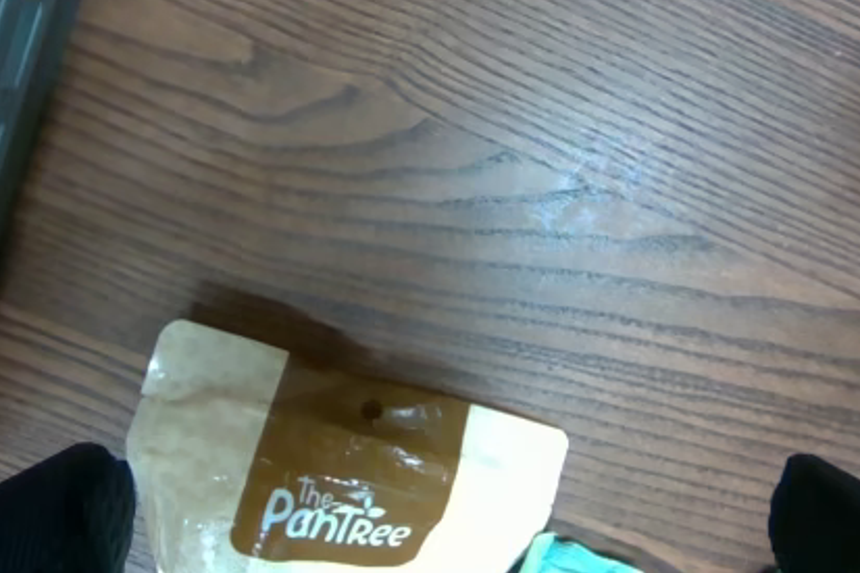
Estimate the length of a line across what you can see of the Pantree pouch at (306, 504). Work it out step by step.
Actual span ≈ 14.3 cm
Opposite edges: (127, 453), (511, 564)
Apparent span = sqrt((511 - 127)^2 + (564 - 453)^2) = 400 px
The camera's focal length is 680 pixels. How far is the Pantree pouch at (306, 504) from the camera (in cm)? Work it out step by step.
Depth = focal length * actual span / apparent span = 680 * 14.3 / 400 = 24.3 cm
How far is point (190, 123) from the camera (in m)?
0.244
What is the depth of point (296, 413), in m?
0.230
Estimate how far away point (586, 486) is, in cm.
26.7
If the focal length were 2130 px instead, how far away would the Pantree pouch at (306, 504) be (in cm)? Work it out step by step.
Depth = focal length * actual span / apparent span = 2130 * 14.3 / 400 = 76.1 cm
